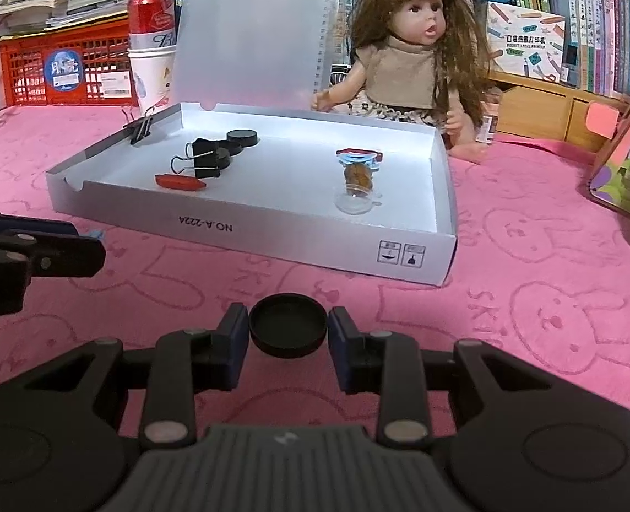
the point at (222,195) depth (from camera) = 0.317 m
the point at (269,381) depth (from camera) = 0.178 m
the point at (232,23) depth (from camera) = 0.472 m
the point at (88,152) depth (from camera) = 0.308 m
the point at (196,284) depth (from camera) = 0.227 m
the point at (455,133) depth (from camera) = 0.415 m
